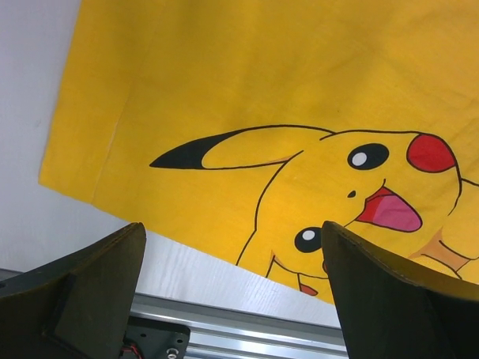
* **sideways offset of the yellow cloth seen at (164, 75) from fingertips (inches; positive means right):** -1.7
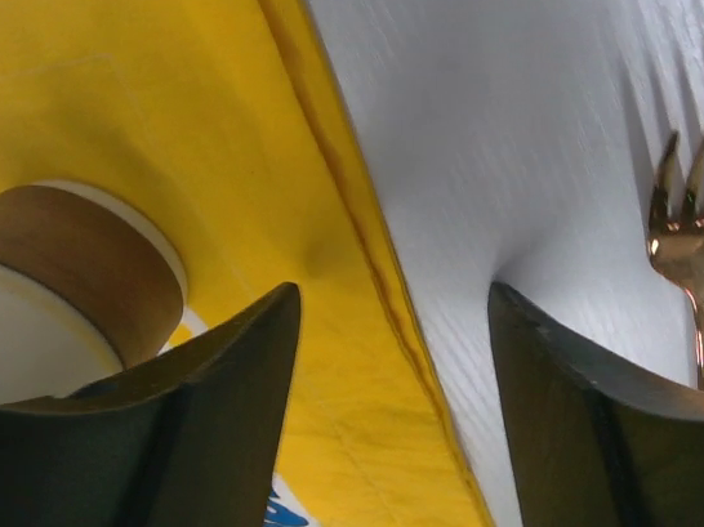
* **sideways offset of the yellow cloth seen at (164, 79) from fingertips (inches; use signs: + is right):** -2.2
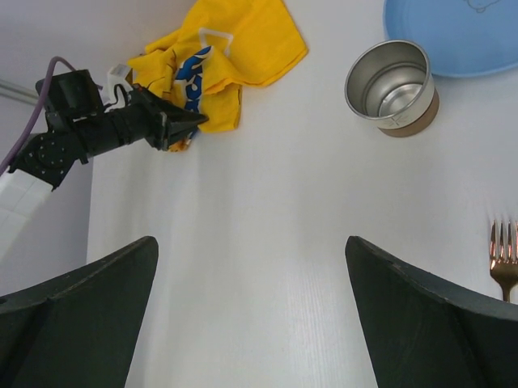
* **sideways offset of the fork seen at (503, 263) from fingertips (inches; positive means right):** 8.8
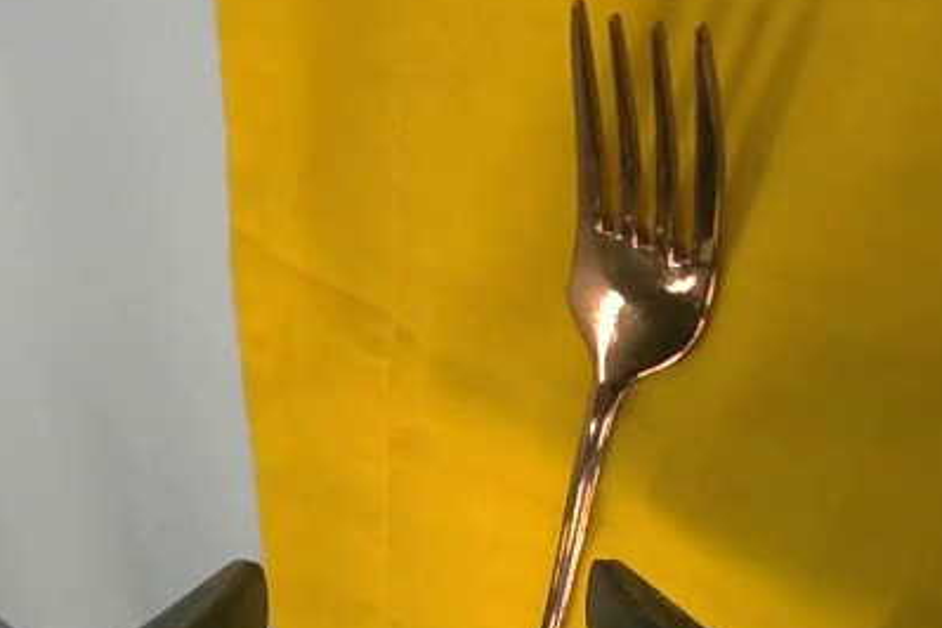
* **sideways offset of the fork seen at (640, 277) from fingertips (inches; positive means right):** 1.3
